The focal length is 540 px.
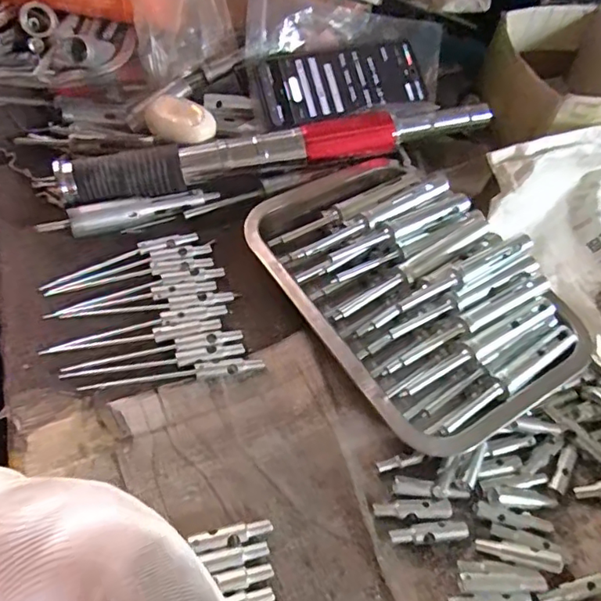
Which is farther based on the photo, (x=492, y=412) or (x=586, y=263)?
(x=586, y=263)

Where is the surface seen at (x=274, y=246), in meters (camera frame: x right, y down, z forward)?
(-0.023, -0.048, 0.478)

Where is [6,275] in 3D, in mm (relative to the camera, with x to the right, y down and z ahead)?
(-235, -20, 434)

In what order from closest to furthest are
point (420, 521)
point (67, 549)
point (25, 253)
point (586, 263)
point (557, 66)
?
point (67, 549)
point (420, 521)
point (25, 253)
point (586, 263)
point (557, 66)

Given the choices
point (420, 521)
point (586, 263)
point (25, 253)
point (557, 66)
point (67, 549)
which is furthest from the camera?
point (557, 66)

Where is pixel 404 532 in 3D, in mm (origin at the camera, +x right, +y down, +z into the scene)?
(66, 149, 348)

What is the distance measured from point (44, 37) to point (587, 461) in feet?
1.93

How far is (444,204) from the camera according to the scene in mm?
453

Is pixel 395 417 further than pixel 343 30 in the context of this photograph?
No

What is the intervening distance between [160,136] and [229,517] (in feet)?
1.09

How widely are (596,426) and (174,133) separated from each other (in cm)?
42.2

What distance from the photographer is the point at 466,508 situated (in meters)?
0.37

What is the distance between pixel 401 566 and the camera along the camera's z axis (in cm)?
34.4

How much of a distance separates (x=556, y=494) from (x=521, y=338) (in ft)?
0.37

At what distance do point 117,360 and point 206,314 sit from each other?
74 mm

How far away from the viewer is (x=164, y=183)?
47.7cm

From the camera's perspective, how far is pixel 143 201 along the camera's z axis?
47.2 cm

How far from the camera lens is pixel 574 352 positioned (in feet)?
1.34

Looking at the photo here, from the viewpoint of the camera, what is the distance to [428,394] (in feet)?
1.32

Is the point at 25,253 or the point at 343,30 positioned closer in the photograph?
the point at 25,253

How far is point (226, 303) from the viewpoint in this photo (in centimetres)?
43.9

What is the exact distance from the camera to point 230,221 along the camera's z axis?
1.628 ft

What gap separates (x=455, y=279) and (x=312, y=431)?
0.15m
